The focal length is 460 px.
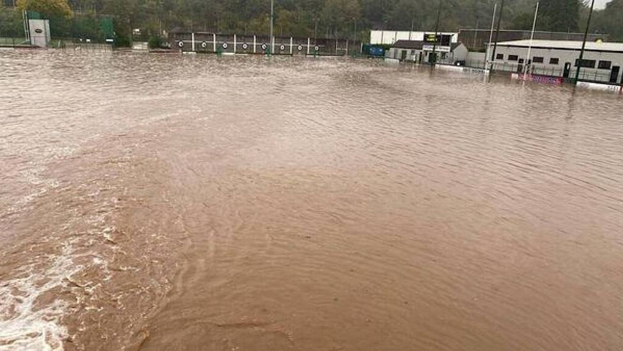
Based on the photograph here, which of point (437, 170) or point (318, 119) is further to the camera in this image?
point (318, 119)

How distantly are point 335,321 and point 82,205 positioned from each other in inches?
241

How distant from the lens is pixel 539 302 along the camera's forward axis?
22.9 ft

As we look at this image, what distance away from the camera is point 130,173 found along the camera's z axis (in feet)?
38.3

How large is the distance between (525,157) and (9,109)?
20.3 meters

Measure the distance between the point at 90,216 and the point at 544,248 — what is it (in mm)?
8806

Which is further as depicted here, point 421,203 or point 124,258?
point 421,203

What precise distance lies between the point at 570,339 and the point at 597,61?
164 feet

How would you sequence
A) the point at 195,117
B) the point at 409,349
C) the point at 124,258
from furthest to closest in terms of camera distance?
1. the point at 195,117
2. the point at 124,258
3. the point at 409,349

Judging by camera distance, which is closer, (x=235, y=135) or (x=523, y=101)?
(x=235, y=135)

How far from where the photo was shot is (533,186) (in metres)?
12.4

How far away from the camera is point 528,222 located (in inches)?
392

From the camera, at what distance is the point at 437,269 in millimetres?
7777

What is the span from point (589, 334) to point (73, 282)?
7339 mm

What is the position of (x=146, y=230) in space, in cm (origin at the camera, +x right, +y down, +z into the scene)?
(-306, 102, 853)

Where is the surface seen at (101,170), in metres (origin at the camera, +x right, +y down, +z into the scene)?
(-5.36, -0.14, 11.74)

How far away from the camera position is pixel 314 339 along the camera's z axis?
5.87 meters

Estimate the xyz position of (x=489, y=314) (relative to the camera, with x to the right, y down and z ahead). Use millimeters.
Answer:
(2548, 1992, 6566)

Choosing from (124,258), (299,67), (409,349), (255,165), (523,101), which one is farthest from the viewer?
(299,67)

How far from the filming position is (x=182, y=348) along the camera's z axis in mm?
5555

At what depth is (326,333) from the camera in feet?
19.6

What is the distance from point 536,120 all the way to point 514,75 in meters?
32.5

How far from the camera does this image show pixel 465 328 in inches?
246
